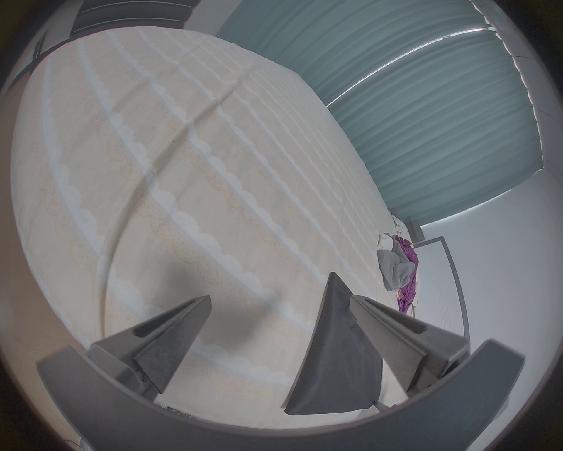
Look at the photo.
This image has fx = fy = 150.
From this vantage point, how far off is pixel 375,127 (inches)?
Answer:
43.6
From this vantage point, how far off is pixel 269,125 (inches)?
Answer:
10.8
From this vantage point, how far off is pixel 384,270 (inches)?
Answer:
18.3
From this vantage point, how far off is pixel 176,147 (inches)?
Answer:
5.3
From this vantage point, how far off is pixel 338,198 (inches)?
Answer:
15.1
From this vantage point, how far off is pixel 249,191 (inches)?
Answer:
7.4
